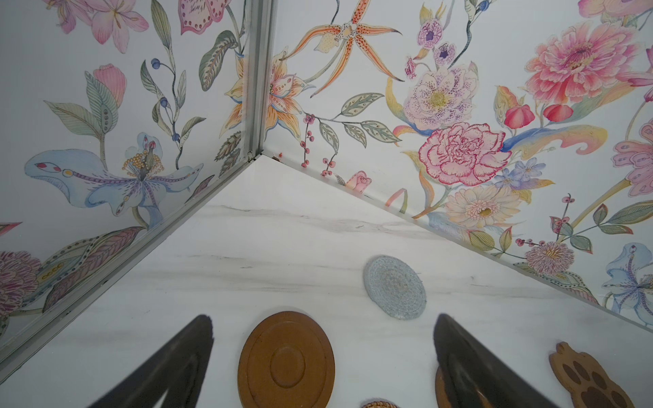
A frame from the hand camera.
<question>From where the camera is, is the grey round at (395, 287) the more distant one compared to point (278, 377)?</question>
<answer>yep</answer>
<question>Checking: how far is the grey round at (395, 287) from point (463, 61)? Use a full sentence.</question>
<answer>The Euclidean distance from the grey round at (395, 287) to point (463, 61) measures 375 mm.</answer>
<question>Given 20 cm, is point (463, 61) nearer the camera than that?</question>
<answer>nope</answer>
